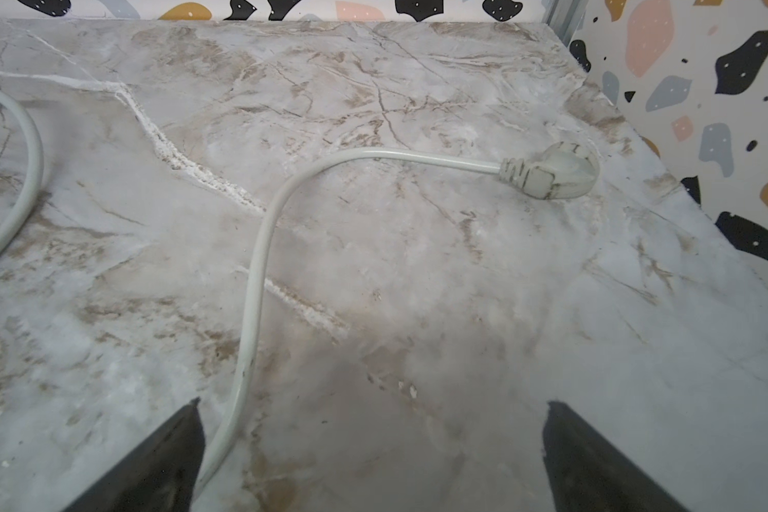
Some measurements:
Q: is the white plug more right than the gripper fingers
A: yes
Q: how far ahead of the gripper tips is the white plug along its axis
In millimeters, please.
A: ~134 mm
